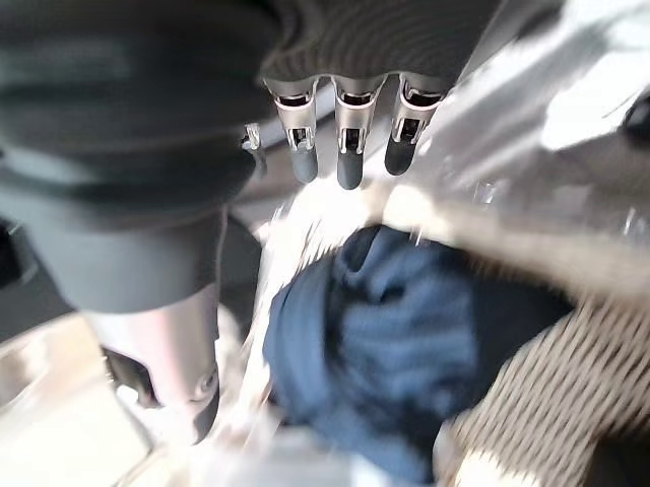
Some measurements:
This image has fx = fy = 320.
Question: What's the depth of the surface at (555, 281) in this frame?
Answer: Approximately 19.9cm.

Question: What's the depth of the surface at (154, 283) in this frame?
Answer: Approximately 7.1cm.

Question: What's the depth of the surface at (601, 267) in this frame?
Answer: Approximately 18.8cm.

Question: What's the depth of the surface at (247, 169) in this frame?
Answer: Approximately 6.7cm.

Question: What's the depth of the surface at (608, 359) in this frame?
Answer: Approximately 19.5cm.

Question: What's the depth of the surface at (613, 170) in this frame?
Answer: Approximately 36.3cm.

